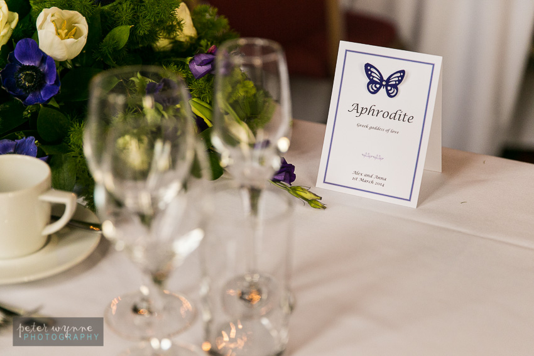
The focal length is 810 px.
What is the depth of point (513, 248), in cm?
68.7
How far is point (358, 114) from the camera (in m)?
0.754
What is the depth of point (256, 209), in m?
0.611
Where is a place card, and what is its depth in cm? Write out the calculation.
Pixel: (382, 123)
Endpoints: (372, 198), (392, 49)
Span in pixels = √((392 − 372)² + (198 − 49)²) = 150 px
Actual span ≈ 13.9 cm
Depth = focal length × actual span ÷ span in pixels = 810 × 13.9 ÷ 150 = 75.1 cm
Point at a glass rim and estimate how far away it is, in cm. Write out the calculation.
Pixel: (132, 69)
Endpoints: (91, 80), (179, 74)
Span in pixels = √((179 − 91)² + (80 − 74)²) = 88 px
Actual span ≈ 5.9 cm
Depth = focal length × actual span ÷ span in pixels = 810 × 5.9 ÷ 88 = 54.3 cm
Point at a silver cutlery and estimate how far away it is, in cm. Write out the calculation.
Pixel: (81, 225)
Endpoints: (50, 216), (101, 229)
Span in pixels = √((101 − 50)² + (229 − 216)²) = 53 px
Actual span ≈ 4.4 cm
Depth = focal length × actual span ÷ span in pixels = 810 × 4.4 ÷ 53 = 67.2 cm
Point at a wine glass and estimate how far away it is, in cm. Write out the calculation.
Pixel: (251, 134)
Endpoints: (251, 38), (251, 306)
Span in pixels = 306 − 38 = 268 px
Actual span ≈ 19.6 cm
Depth = focal length × actual span ÷ span in pixels = 810 × 19.6 ÷ 268 = 59.2 cm
